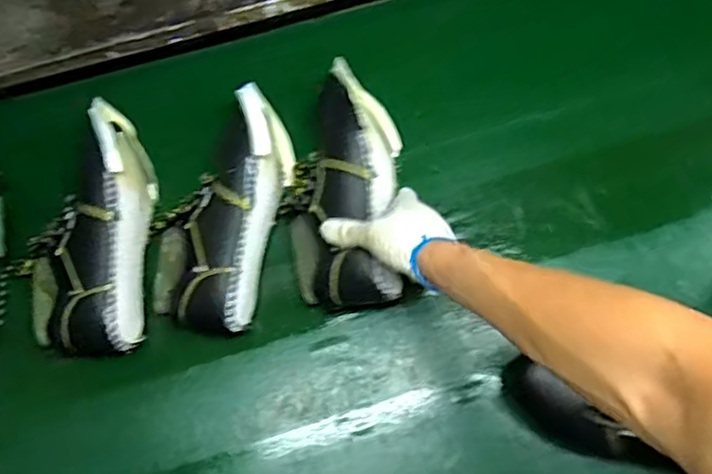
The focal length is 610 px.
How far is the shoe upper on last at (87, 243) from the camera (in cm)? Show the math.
Opposite edges: (104, 99), (79, 355)
Actual size ≈ 29.5 cm
Apparent size = √((104 - 79)² + (355 - 99)²) = 257 px
Depth = focal length · actual size / apparent size = 610 · 29.5 / 257 = 70.0 cm
